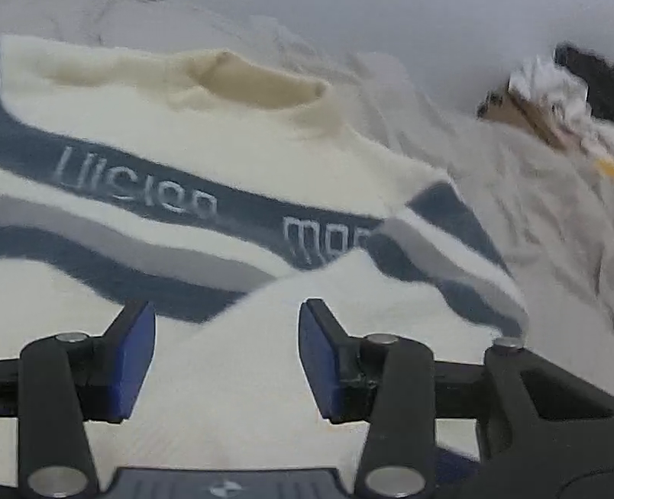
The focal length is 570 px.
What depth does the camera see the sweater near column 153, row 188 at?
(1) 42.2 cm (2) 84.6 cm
(1)
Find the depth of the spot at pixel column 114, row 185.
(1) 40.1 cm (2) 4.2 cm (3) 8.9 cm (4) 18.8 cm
(1)
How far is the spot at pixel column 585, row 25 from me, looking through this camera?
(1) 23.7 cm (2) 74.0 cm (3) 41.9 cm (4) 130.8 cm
(4)
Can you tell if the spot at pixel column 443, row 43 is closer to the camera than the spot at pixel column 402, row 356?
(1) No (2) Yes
(1)
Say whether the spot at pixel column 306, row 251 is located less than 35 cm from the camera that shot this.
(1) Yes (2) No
(2)
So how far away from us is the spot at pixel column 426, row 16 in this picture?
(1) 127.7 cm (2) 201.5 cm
(1)
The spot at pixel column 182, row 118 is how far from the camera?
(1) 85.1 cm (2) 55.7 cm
(2)
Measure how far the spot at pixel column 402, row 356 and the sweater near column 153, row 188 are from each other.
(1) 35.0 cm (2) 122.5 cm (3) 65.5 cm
(1)
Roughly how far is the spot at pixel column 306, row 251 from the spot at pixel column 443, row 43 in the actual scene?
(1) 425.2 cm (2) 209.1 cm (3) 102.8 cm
(3)
